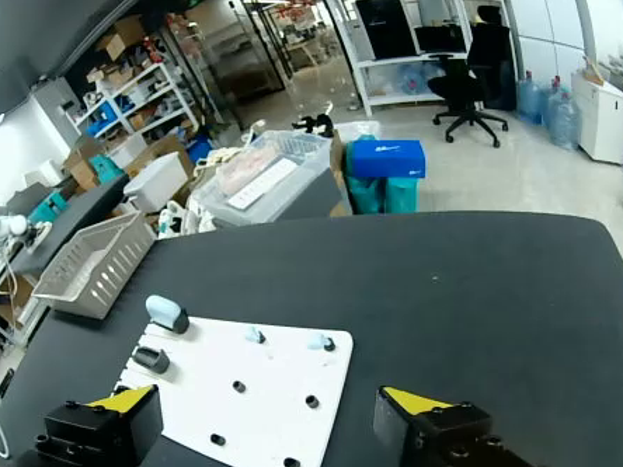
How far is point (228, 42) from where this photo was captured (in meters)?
4.61

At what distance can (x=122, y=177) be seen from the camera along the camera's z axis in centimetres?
136.1

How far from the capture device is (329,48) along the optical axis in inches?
175.02

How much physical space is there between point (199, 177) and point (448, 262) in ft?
3.71

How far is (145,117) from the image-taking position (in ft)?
10.87

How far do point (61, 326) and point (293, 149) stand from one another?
2.692ft

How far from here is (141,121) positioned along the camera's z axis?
330.8 centimetres

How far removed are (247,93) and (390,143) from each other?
459.1 cm

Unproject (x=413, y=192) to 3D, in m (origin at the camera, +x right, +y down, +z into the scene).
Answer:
(0.450, -0.189, 1.253)

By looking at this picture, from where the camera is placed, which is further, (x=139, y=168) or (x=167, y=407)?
(x=139, y=168)

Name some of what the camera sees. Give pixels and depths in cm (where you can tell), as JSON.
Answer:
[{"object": "grey slatted basket", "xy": [94, 265]}, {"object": "light blue earbud case", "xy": [162, 310], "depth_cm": 31.7}]

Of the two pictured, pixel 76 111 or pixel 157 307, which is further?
pixel 76 111

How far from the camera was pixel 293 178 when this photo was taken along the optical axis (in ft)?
2.40

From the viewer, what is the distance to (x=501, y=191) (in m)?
1.51

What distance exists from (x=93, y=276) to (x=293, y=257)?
0.37 m

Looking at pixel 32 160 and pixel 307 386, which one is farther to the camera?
pixel 32 160

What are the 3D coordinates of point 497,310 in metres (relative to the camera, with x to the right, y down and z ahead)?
(0.197, 0.070, 0.257)

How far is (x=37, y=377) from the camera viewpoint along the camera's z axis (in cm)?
36.3
